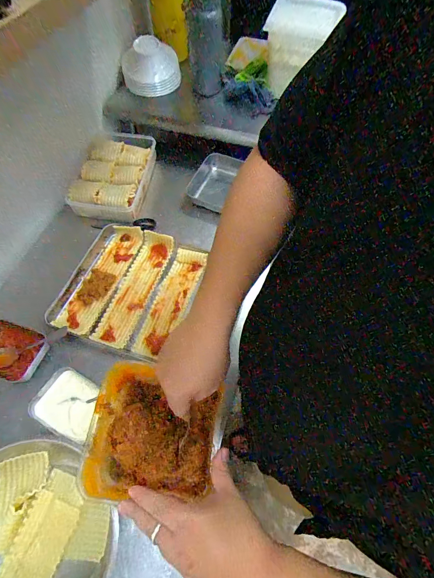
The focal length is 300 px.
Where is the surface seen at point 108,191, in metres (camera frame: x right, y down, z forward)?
(-0.273, -0.246, 0.765)

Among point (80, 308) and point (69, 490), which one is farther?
point (80, 308)

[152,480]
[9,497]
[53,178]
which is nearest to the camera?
[152,480]

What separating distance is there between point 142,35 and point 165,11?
0.08 m

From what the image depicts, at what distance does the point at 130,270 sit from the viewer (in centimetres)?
72.7

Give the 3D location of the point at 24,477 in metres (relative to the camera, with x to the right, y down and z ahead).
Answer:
(-0.317, 0.310, 0.495)

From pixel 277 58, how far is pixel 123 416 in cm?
93.2

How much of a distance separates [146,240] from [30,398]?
415mm

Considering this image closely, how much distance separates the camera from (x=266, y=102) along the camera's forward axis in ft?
3.02

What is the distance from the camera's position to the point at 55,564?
0.47 m

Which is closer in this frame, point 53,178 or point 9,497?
point 9,497

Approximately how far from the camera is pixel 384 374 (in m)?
0.38

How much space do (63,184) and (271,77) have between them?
652 mm

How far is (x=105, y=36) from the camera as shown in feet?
2.16

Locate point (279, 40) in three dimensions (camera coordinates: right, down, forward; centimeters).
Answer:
(15.4, -62.0, 75.6)

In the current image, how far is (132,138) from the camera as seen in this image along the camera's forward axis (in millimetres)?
865

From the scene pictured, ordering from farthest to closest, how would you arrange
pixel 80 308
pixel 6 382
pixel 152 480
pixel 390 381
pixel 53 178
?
1. pixel 53 178
2. pixel 80 308
3. pixel 6 382
4. pixel 152 480
5. pixel 390 381

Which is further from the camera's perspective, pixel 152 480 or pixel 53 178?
pixel 53 178

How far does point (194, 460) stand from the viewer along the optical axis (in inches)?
17.58

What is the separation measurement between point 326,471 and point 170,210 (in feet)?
2.23

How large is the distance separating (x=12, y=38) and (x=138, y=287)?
502 mm

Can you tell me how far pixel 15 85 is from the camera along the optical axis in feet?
2.14

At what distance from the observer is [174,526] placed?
32.0cm
